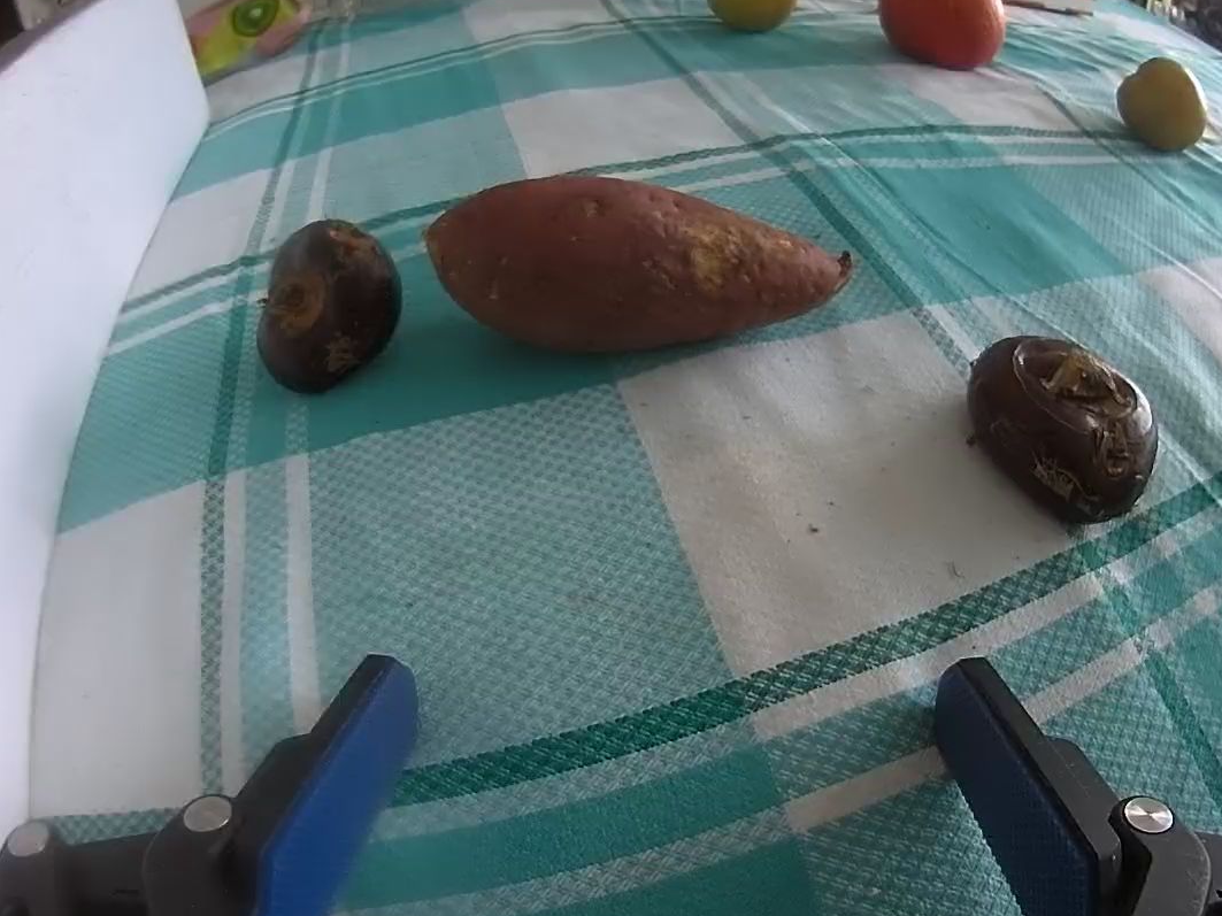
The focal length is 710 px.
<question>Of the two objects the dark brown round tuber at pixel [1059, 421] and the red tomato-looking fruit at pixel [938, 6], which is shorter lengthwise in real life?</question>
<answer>dark brown round tuber</answer>
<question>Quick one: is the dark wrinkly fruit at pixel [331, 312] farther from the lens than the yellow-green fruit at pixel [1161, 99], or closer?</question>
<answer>closer</answer>
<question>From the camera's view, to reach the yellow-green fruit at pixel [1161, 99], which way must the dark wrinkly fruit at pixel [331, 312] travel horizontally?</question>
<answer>right</answer>
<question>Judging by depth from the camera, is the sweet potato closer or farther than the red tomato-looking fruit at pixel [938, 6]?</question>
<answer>closer</answer>
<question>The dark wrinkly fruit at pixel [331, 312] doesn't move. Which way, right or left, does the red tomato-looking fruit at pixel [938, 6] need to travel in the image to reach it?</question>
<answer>left</answer>
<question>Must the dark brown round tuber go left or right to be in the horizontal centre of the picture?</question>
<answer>left</answer>
